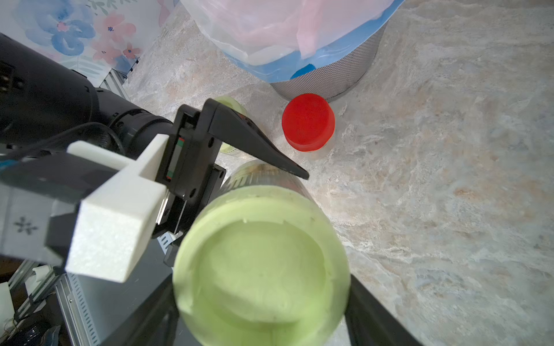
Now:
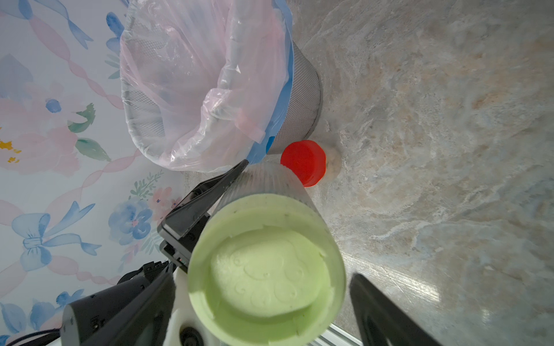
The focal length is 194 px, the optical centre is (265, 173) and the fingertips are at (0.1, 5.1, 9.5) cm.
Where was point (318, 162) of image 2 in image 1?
[325, 135]
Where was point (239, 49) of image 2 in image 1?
out of view
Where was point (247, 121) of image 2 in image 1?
[312, 17]
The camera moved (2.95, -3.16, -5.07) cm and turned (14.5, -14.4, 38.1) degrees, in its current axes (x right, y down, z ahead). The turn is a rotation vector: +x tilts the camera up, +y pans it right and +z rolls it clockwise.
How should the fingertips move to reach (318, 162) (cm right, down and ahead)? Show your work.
Same point in image 1: (325, 135)
Lens distortion: small
With the camera's turn undone = (325, 135) rotated by (-14.5, 14.4, -38.1) degrees = (353, 133)
Parallax in x = 353 − 318 = 35 px
Pixels from centre = 353 − 265 = 88 px
Depth = (focal length × move right − pixels from centre × move ahead) / parallax = (194 × 2.95 − 88 × (-5.07)) / 35 = (572.3 − (-446.16)) / 35 = 1018.46 / 35 = 29.1 cm
Right of the camera ≈ 8.1 cm
Down from the camera ≈ -1.6 cm
From the fingertips = (right, down, depth) − fingertips = (8.1, -1.6, 29.1) − (0.1, 5.1, 9.5) = (8.0, -6.7, 19.6) cm
Is that point where the fingertips would close? no
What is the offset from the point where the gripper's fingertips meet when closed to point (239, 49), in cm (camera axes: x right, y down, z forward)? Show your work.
Same point in image 1: out of view, so can't triangulate
Depth ≈ 17.1 cm
Right of the camera ≈ -2.3 cm
Down from the camera ≈ -10.2 cm
From the fingertips = (right, down, depth) − fingertips = (-2.3, -10.2, 17.1) − (0.1, 5.1, 9.5) = (-2.4, -15.3, 7.6) cm
Is that point where the fingertips would close? no
